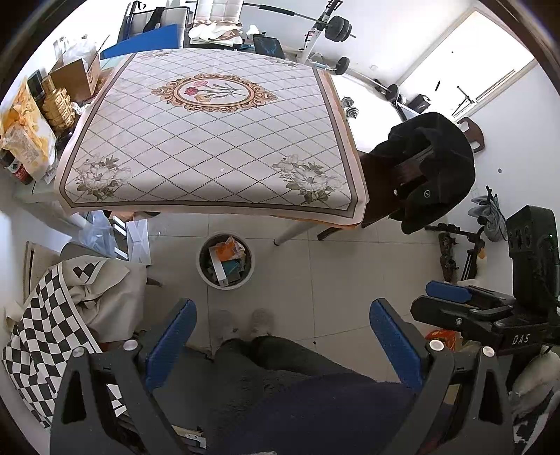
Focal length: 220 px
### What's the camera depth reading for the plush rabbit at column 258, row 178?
Not in frame

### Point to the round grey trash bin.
column 226, row 261

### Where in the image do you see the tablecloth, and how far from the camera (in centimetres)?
column 210, row 140, 47.9 cm

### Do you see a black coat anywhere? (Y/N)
Y

